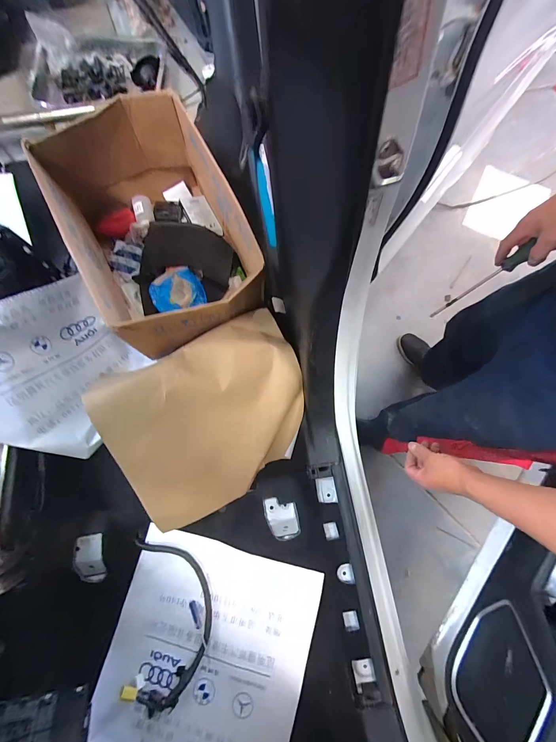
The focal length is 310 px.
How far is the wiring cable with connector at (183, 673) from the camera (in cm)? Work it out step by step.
Opposite edges: (169, 545), (149, 718)
True size: about 37.8 cm
Size in the image = sqrt((169 - 149)^2 + (718 - 545)^2) = 174 px
Distance = focal length * true size / size in the image = 310 * 37.8 / 174 = 67.3 cm
